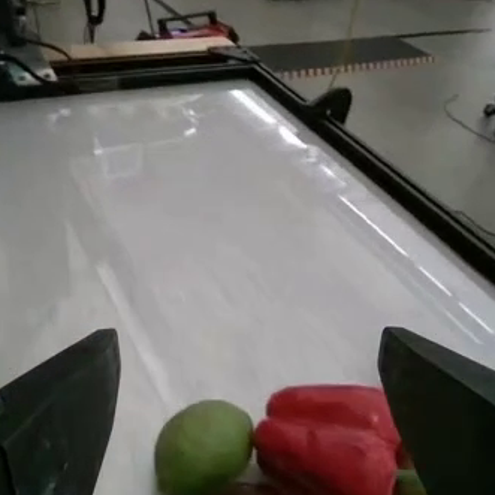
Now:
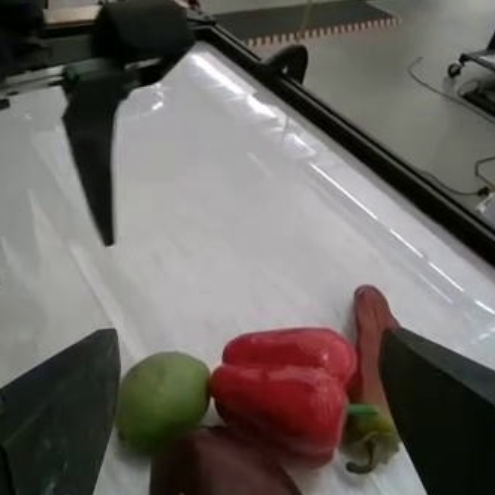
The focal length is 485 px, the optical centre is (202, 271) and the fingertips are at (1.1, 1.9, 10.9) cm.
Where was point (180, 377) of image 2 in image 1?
[223, 428]
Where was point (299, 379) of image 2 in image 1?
[349, 441]
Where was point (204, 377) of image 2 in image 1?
[247, 430]
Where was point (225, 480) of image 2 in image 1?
out of view
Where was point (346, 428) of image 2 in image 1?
out of view
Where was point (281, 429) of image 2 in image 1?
[330, 493]
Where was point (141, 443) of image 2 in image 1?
out of view
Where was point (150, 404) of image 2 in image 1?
[193, 456]
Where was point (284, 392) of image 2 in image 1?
[334, 454]
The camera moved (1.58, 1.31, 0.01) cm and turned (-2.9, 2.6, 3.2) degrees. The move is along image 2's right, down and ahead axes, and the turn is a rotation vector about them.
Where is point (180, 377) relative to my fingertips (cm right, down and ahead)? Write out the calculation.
In image 1: (223, 428)
Lens distortion: small
Without the rotation = (223, 428) rotated by (2.9, -2.6, -3.2) degrees = (209, 400)
Disparity in x = 209 - 180 = 29 px
Pixels from centre = 209 - 202 = 7 px
Depth = (focal length * move right - pixels from centre * move ahead) / disparity = (485 * 1.58 - 7 * 0.01) / 29 = (766.3 - 0.07) / 29 = 766.23 / 29 = 26.4 cm
Right of the camera = (x - centre x) * depth / focal length = (180 - 202) * 26.4 / 485 = -1.2 cm
Down from the camera = (y - centre y) * depth / focal length = (377 - 271) * 26.4 / 485 = 5.8 cm
From the fingertips = (right, down, depth) - fingertips = (-1.2, 5.8, 26.4) - (1.1, 1.9, 10.9) = (-2.3, 3.9, 15.5) cm
Between the fingers? no
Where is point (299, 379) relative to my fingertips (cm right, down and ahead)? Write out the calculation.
In image 1: (349, 441)
Lens distortion: small
Without the rotation = (349, 441) rotated by (2.9, -2.6, -3.2) degrees = (331, 404)
Disparity in x = 331 - 299 = 32 px
Pixels from centre = 331 - 202 = 129 px
Depth = (focal length * move right - pixels from centre * move ahead) / disparity = (485 * 1.58 - 129 * 0.01) / 32 = (766.3 - 1.29) / 32 = 765.01 / 32 = 23.9 cm
Right of the camera = (x - centre x) * depth / focal length = (299 - 202) * 23.9 / 485 = 4.8 cm
Down from the camera = (y - centre y) * depth / focal length = (379 - 271) * 23.9 / 485 = 5.3 cm
From the fingertips = (right, down, depth) - fingertips = (4.8, 5.3, 23.9) - (1.1, 1.9, 10.9) = (3.7, 3.4, 13.0) cm
Between the fingers? no
